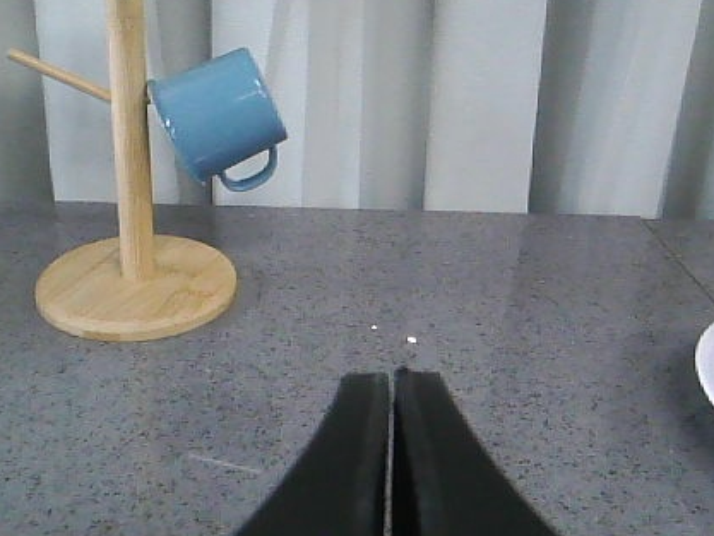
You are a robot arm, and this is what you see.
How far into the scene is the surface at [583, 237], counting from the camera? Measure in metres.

0.719 m

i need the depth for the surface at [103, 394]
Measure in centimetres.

49.2 cm

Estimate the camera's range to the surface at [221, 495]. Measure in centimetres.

42.5 cm

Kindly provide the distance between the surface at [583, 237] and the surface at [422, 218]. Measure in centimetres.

14.1 cm

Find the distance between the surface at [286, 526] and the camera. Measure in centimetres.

7.7 cm

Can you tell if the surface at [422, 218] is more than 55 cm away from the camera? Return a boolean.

true

